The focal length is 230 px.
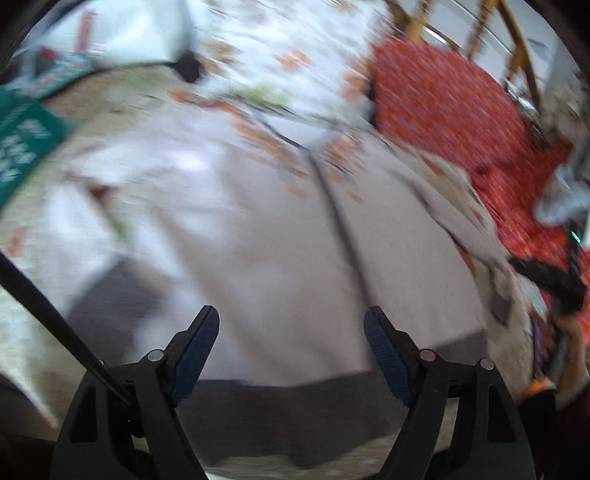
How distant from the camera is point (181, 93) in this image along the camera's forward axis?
0.40 meters

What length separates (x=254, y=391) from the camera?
0.13 metres

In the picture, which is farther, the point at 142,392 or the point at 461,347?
the point at 461,347

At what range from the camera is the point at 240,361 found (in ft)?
0.47

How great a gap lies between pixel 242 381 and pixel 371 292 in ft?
0.46

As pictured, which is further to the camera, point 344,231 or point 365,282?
point 344,231

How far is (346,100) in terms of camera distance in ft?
1.46

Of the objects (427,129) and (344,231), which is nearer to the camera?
(344,231)

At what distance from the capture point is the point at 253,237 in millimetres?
212

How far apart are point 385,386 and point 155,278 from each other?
0.674 feet

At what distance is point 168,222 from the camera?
0.19 metres

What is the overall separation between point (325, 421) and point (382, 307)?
0.12 metres

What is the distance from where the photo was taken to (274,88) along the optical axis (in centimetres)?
41.0

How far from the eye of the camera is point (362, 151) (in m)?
0.41

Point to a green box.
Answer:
[22,147]

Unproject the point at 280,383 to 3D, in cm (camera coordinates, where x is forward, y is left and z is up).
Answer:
(13.7, 0.8, -9.4)

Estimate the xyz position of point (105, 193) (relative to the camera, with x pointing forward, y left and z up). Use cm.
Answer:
(18.2, 20.6, 6.0)

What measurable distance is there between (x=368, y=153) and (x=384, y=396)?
0.41m
